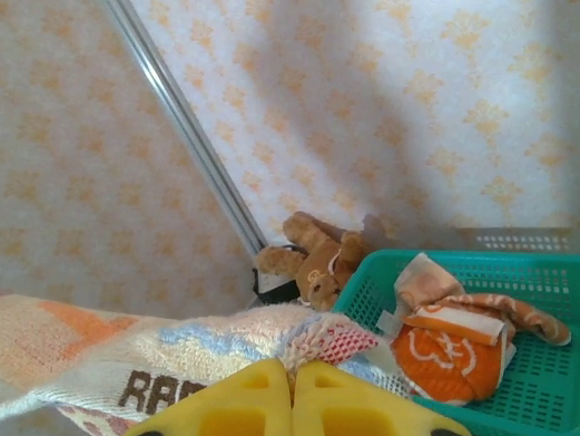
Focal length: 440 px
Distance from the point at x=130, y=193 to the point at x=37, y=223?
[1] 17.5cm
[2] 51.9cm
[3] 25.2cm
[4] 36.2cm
1
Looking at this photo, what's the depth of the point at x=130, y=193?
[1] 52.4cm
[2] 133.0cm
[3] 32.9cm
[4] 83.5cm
4
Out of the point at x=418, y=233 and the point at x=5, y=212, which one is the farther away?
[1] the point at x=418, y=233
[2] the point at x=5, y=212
1
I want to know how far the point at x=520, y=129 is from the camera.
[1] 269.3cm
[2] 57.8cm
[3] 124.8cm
2
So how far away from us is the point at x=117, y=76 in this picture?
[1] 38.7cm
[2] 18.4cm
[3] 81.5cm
3
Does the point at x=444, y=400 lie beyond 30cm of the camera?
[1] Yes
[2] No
1
